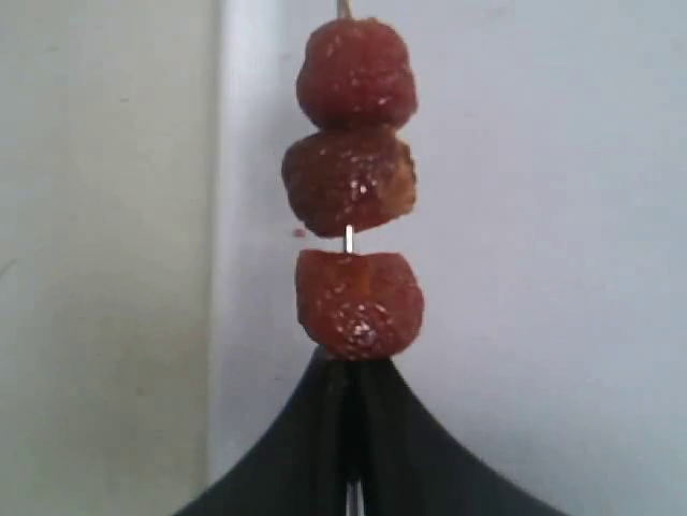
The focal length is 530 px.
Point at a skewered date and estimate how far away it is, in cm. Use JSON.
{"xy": [361, 303], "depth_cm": 10.0}
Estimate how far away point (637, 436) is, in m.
0.117
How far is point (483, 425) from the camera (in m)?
0.138
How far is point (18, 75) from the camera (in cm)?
29.4
